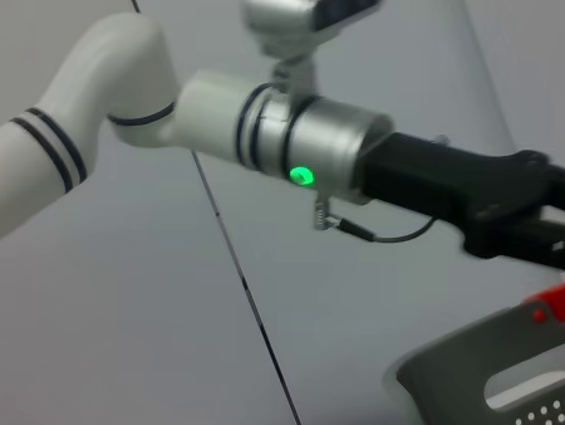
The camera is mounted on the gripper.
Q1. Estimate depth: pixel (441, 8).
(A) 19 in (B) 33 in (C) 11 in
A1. (B)

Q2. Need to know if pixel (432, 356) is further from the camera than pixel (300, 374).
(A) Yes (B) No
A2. (B)

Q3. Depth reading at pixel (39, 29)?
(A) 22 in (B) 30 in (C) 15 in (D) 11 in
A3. (B)

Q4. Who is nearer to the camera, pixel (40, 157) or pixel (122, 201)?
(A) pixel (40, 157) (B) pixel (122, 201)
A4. (A)

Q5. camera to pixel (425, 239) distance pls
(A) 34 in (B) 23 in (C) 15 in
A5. (A)

